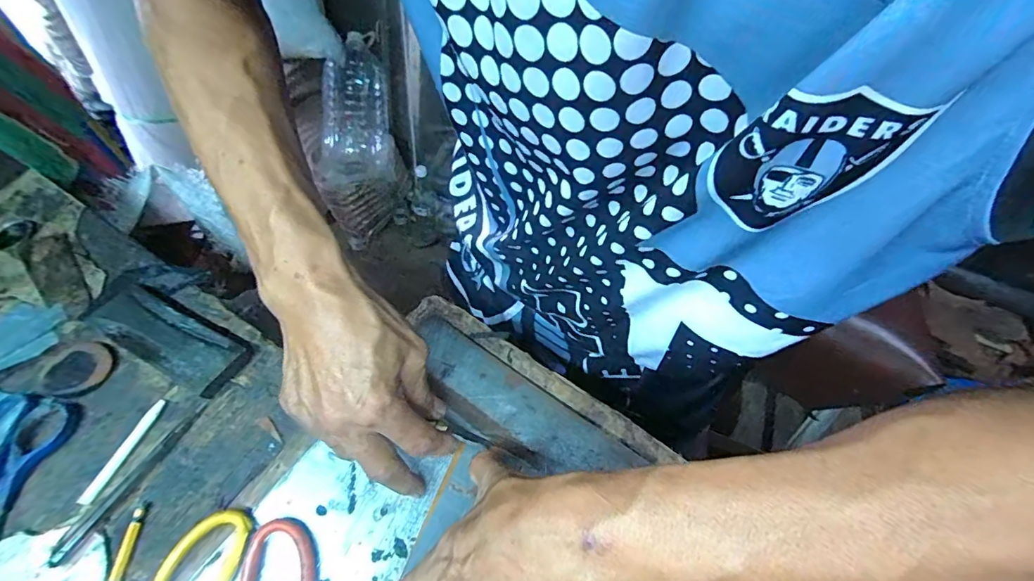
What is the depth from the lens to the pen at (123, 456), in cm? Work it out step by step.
Edges: (165, 399), (81, 505)
Real size across the view ≈ 10.9 cm
Size in pixels = √((165 - 81)² + (505 - 399)²) = 135 px
Focal length ≈ 480 px
Depth = focal length · real size / size in pixels = 480 · 10.9 / 135 = 38.8 cm
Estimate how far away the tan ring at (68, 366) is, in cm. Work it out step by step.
Edges: (41, 370), (114, 370)
Real size across the view ≈ 6.5 cm
Size in pixels = 114 - 41 = 73 px
Depth = focal length · real size / size in pixels = 480 · 6.5 / 73 = 42.7 cm
